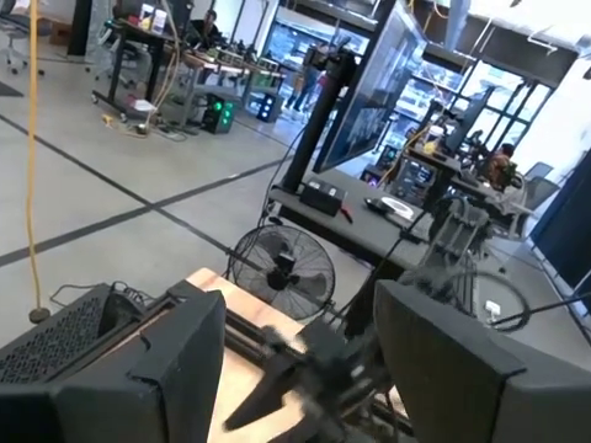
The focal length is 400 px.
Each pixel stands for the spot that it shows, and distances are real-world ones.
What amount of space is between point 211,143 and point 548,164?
4.138m

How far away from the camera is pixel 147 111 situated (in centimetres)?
422.2

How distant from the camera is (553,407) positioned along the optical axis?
0.052m

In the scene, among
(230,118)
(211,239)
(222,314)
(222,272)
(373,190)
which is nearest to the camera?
(222,314)

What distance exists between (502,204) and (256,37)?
3.518 meters

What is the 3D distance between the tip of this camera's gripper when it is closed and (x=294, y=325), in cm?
75.3

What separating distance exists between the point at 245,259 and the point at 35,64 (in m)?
1.299

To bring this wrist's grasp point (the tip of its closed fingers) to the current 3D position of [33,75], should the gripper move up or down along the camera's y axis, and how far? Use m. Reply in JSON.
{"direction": "up", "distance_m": 0.387}

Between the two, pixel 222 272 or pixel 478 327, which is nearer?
pixel 478 327

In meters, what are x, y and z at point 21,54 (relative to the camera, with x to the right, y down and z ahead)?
(-3.298, -2.013, 4.496)

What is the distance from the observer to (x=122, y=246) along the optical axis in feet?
7.457

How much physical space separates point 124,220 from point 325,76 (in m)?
1.957

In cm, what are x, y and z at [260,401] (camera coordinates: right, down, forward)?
(-3.4, 17.3, 37.8)

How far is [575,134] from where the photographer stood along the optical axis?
4.960 meters

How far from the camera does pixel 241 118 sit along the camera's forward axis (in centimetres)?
577.4

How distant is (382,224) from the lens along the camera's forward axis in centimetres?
118.6

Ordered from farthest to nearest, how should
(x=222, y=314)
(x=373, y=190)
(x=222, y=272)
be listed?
1. (x=222, y=272)
2. (x=373, y=190)
3. (x=222, y=314)

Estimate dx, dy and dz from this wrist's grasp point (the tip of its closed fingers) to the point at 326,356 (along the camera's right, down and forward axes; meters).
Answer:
(0.028, 0.105, 0.262)

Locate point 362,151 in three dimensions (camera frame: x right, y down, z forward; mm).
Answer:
(223, -235, 1380)

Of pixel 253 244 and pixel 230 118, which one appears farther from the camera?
pixel 230 118

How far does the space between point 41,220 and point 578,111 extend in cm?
559.7

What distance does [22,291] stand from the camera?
5.478ft

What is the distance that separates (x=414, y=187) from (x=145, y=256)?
7.701ft

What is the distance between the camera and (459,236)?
527 mm

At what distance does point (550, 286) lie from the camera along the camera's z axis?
187.18 inches

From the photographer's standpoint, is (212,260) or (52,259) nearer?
(52,259)

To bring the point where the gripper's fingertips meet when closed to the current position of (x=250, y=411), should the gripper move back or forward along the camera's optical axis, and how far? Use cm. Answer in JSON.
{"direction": "forward", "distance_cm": 26.3}
